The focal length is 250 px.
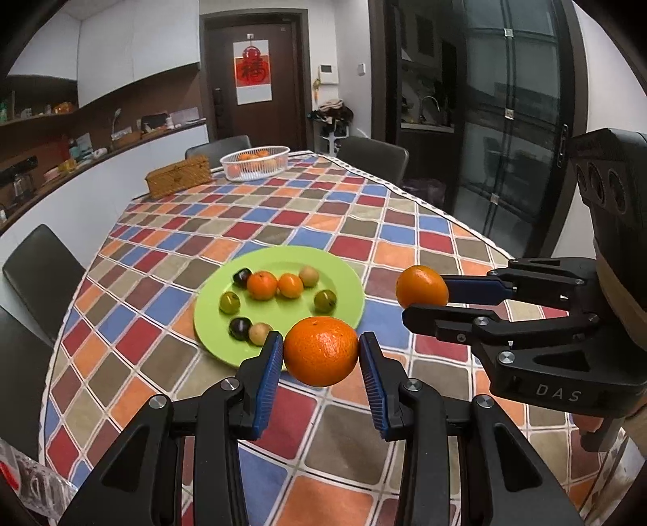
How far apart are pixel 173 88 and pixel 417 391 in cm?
232.7

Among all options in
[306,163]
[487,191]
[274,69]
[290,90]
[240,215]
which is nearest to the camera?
[240,215]

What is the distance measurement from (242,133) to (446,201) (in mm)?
1861

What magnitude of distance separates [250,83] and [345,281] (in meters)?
2.35

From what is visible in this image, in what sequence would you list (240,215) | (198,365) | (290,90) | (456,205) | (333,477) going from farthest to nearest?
(290,90) > (456,205) > (240,215) > (198,365) > (333,477)

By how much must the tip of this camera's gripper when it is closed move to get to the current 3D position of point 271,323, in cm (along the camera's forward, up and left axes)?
(16.3, -2.3, 5.9)

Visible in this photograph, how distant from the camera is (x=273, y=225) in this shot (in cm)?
49.8

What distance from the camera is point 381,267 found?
0.38 metres

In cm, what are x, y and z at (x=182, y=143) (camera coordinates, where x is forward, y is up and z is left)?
(145.0, 97.9, 102.6)

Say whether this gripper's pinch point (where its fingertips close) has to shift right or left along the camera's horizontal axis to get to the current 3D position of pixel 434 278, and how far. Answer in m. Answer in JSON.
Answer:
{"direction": "right", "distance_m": 0.067}

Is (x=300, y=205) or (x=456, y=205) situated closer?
(x=300, y=205)

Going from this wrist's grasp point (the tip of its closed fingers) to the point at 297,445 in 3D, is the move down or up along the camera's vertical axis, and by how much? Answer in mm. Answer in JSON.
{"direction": "down", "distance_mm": 117}

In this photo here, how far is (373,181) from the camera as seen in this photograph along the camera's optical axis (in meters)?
0.70

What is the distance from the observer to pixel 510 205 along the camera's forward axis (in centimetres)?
102.0

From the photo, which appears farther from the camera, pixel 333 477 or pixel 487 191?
pixel 487 191

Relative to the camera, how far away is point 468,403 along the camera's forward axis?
0.223 ft

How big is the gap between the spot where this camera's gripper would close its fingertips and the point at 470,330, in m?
0.08

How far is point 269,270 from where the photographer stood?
0.37 metres

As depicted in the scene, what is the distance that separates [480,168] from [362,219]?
1.14m

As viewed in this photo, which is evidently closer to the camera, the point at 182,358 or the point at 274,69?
the point at 182,358

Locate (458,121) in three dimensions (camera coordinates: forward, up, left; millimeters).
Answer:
(1097, 902, -811)

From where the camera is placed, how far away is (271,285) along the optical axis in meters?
0.31

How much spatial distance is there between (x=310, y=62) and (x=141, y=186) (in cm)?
180.8

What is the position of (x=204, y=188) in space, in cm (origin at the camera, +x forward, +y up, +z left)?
(76.3, 30.0, 40.6)

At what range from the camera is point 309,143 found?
2150mm

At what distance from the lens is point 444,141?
2.05 meters

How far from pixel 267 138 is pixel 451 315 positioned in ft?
8.16
